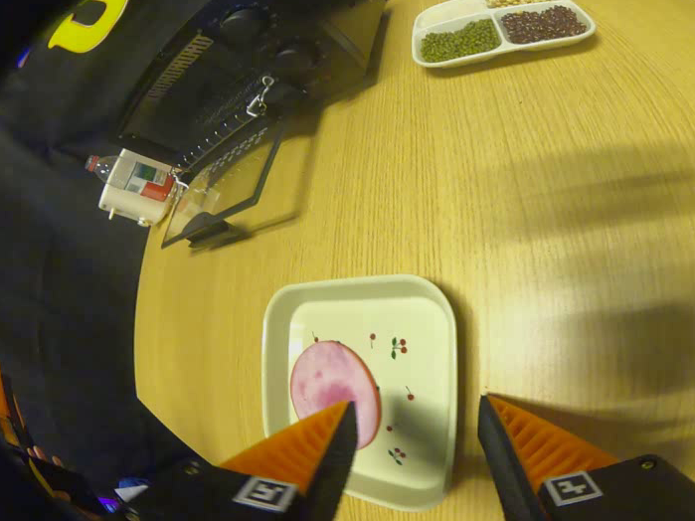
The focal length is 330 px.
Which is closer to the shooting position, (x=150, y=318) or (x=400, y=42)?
(x=400, y=42)

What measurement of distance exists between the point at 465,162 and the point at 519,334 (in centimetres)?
12.1

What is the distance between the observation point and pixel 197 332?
370mm

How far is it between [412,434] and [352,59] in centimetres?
32.8

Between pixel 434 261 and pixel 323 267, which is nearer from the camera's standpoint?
pixel 434 261

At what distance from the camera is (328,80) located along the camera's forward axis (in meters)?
0.258

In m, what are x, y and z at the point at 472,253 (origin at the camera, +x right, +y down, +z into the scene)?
(0.067, -0.005, 0.162)

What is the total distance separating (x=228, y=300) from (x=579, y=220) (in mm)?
323

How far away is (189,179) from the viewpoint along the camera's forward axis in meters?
0.409

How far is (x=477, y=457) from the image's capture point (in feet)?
0.410

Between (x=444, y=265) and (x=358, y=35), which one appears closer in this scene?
(x=444, y=265)

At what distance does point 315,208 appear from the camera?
0.863 ft

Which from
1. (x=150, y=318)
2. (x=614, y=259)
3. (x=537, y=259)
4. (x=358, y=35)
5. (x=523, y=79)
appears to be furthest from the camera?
(x=150, y=318)

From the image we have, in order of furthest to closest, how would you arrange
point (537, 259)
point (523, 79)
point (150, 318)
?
point (150, 318)
point (523, 79)
point (537, 259)

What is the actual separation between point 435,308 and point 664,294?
0.121 m

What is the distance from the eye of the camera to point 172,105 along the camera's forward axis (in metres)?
0.335

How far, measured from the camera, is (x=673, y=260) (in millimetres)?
88

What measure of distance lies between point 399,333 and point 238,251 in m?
0.226

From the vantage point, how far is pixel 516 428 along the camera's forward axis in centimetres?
9.5

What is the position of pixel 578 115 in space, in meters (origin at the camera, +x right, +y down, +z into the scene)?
(0.130, -0.103, 0.134)

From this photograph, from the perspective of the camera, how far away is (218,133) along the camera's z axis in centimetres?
32.9

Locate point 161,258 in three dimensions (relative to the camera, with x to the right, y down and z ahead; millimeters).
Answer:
(-389, -10, 579)

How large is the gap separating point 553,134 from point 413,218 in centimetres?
10.6
